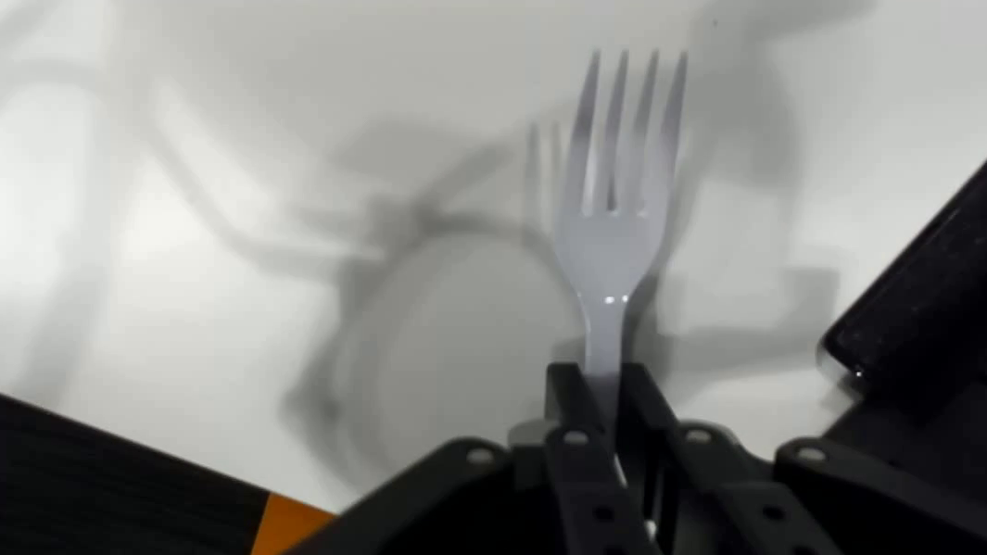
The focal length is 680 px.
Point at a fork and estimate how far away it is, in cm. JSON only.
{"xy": [608, 237], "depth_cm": 17.0}
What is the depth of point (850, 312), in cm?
18.6
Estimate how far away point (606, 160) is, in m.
0.17
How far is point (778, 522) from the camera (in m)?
0.10
